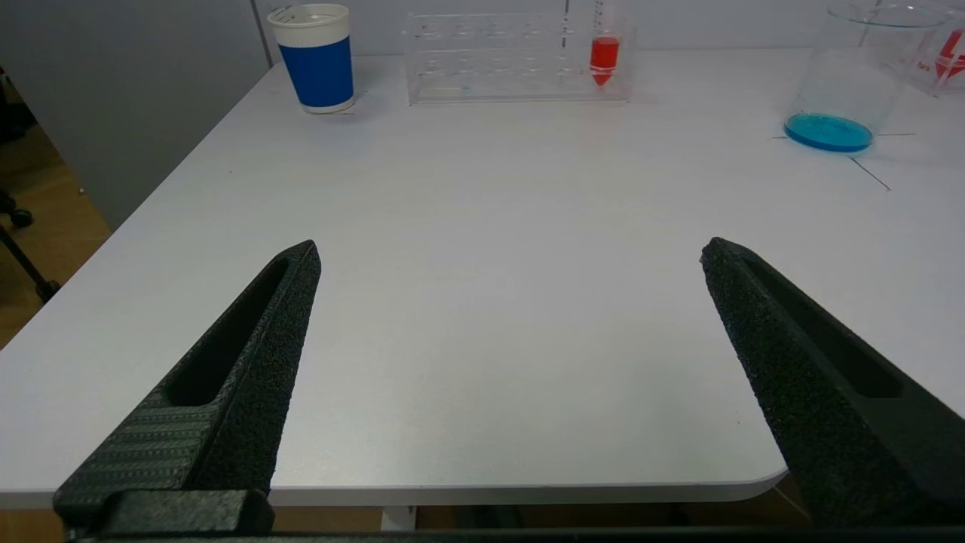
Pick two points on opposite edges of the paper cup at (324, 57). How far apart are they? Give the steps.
Real size ≈ 6.5 cm
Endpoints: (284, 60), (350, 56)
Size in pixels = sqrt((350 - 284)^2 + (60 - 56)^2) = 66 px
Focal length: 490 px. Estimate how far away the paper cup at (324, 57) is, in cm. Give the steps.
Distance from the camera = focal length * real size / size in pixels = 490 * 6.5 / 66 = 48.3 cm
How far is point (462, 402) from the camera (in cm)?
24.7
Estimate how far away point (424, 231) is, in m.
0.356
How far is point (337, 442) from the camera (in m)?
0.232
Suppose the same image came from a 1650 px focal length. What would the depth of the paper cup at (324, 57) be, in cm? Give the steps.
Distance from the camera = focal length * real size / size in pixels = 1650 * 6.5 / 66 = 162.5 cm
